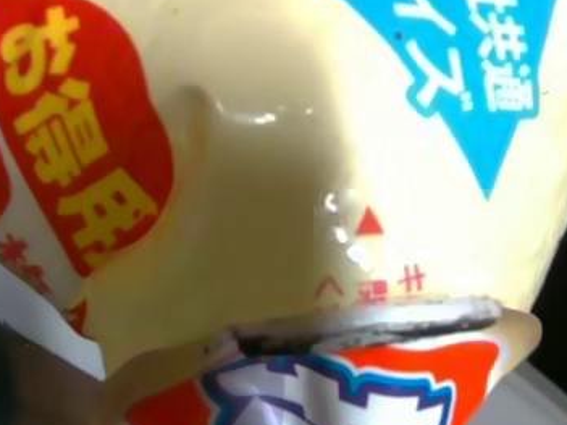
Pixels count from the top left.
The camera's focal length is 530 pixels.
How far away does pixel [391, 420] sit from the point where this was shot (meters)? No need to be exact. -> 0.07 m
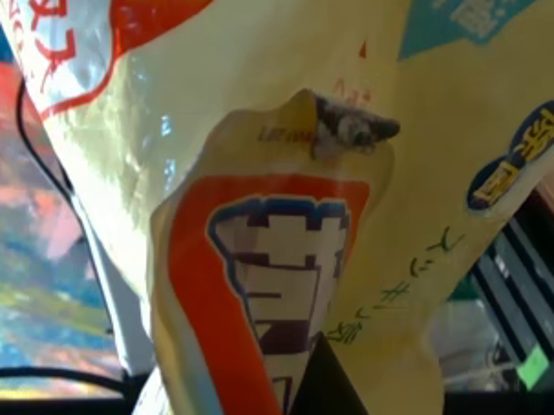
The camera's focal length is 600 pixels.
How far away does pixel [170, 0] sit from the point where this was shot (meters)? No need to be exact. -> 0.08 m
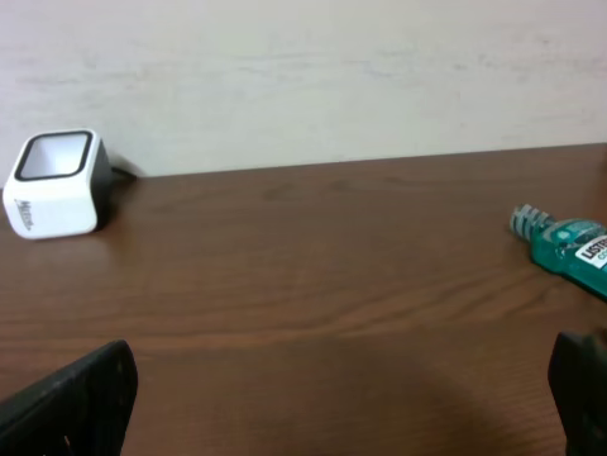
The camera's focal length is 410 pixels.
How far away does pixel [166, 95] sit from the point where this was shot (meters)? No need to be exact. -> 0.56 m
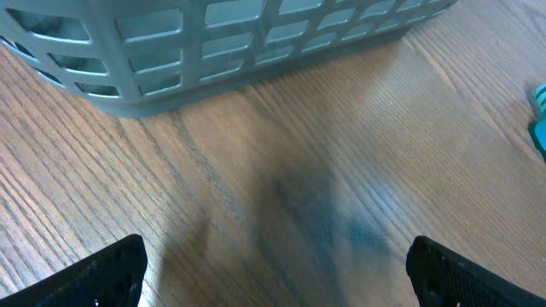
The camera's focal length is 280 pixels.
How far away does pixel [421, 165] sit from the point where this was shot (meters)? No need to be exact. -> 0.24 m
